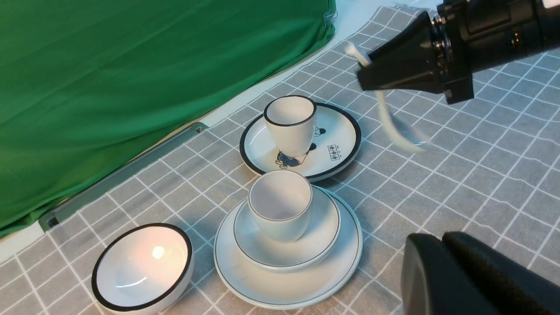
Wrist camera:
Side to side, the width of the cup located at 290,117 is about 7cm.
